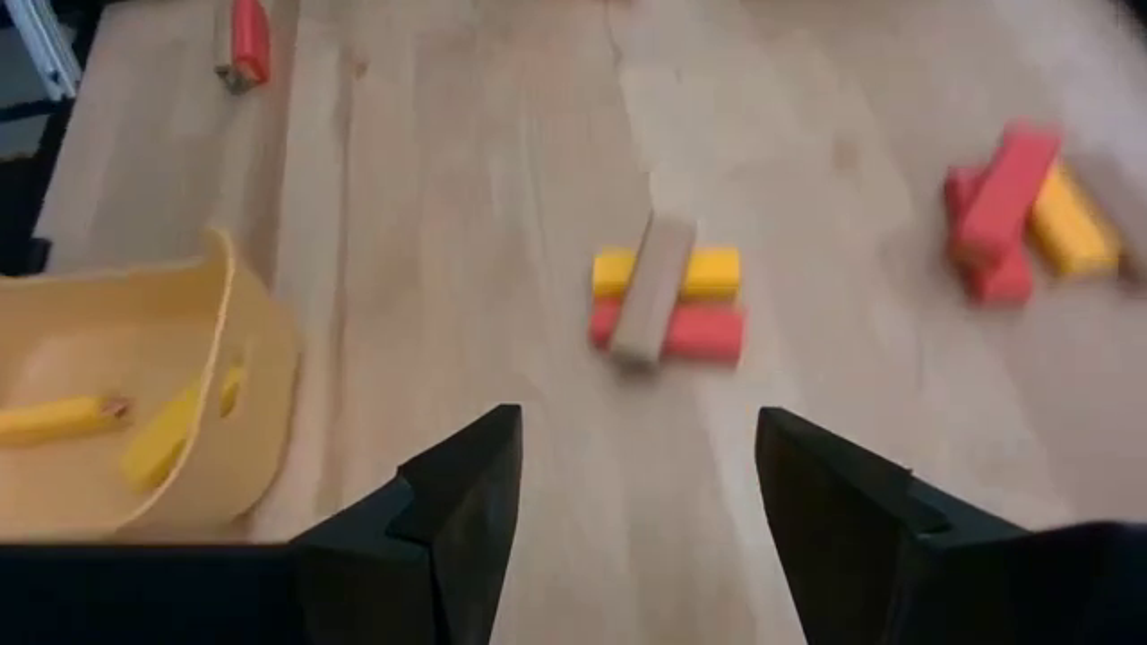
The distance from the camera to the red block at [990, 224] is 10.7 inches.
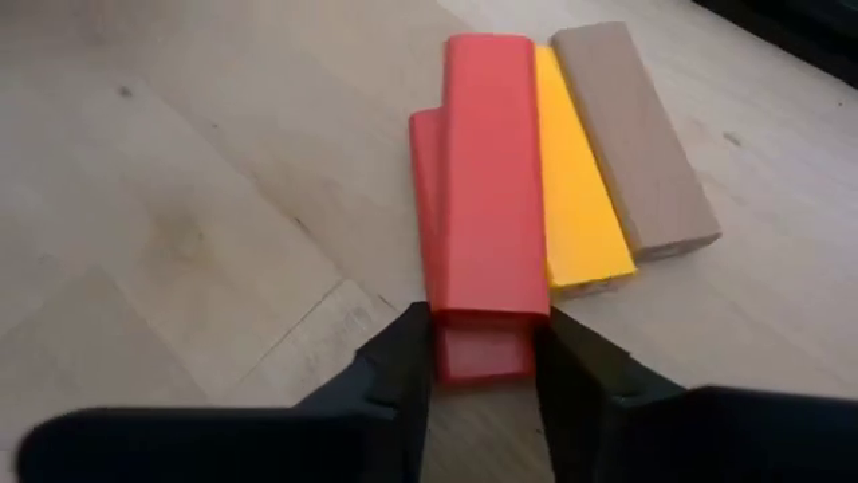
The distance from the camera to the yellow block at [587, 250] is 4.3 inches.
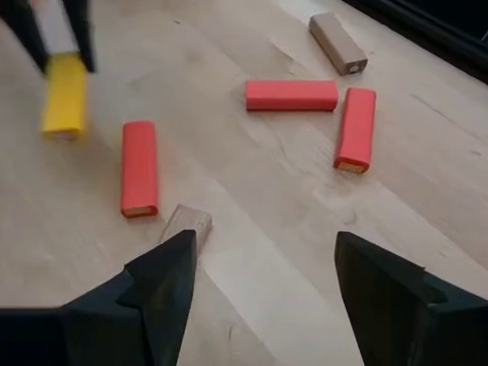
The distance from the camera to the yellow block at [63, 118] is 8.2 inches.
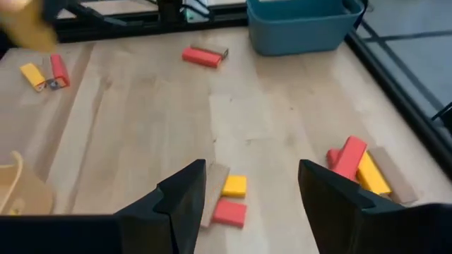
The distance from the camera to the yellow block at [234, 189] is 11.1 inches.
